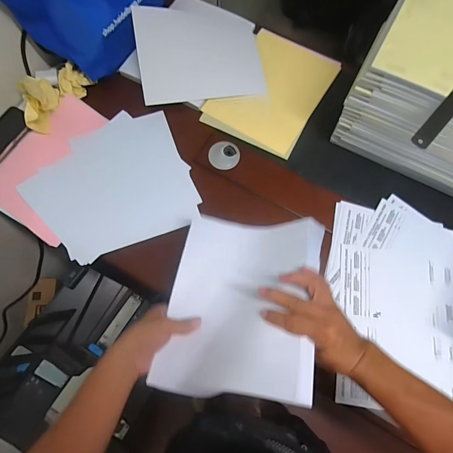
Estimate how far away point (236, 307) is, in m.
0.442
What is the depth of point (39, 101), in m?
0.625
